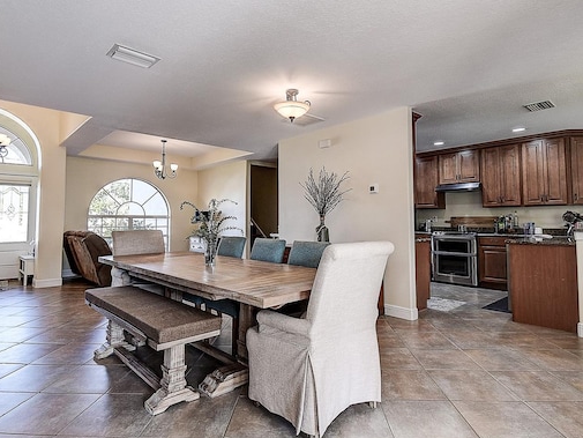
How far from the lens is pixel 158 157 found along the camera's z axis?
7779mm

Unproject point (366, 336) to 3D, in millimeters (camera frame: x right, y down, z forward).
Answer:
(427, 673, 1898)

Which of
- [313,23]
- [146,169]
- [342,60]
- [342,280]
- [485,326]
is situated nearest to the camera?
[342,280]

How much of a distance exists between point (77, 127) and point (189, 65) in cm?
305

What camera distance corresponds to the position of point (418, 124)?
467 centimetres

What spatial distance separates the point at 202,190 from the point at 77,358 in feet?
21.0

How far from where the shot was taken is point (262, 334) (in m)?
1.85

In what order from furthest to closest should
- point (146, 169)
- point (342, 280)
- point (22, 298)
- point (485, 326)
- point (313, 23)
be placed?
1. point (146, 169)
2. point (22, 298)
3. point (485, 326)
4. point (313, 23)
5. point (342, 280)

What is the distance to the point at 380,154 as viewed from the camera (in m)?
4.04

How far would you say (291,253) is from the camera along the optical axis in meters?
2.98

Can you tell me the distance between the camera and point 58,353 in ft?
8.92

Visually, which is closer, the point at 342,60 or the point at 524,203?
the point at 342,60

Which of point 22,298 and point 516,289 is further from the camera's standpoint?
point 22,298

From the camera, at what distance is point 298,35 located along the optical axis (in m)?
2.30

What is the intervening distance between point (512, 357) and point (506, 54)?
2.39 metres

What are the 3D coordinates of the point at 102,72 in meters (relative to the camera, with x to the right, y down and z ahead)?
(-1.64, -1.27, 2.85)

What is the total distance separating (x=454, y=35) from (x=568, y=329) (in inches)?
117

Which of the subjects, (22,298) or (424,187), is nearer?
(22,298)

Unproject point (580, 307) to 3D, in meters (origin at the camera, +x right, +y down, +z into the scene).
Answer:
(2.73, 0.84, 3.17)

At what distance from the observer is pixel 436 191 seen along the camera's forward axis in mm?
6351

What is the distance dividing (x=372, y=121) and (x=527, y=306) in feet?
8.73

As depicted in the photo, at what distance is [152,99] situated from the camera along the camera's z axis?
353 cm

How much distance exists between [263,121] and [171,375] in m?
3.25
